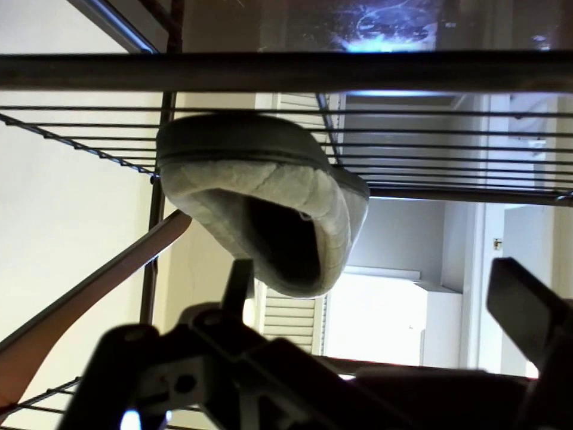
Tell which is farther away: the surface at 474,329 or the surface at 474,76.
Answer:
The surface at 474,329.
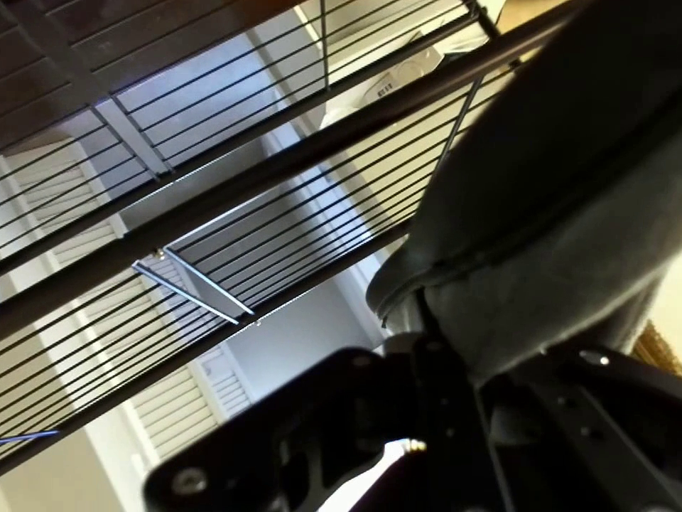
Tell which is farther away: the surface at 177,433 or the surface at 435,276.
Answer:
The surface at 177,433.
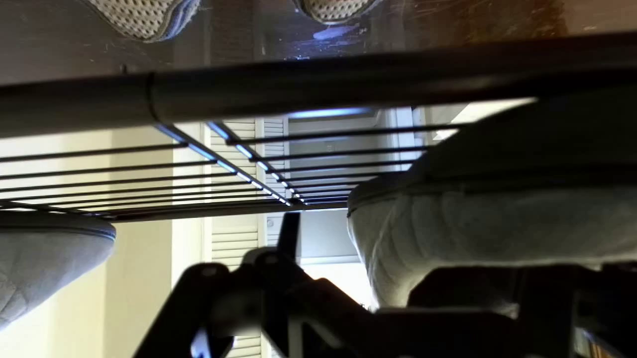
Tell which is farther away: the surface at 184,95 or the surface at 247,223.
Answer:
The surface at 247,223.
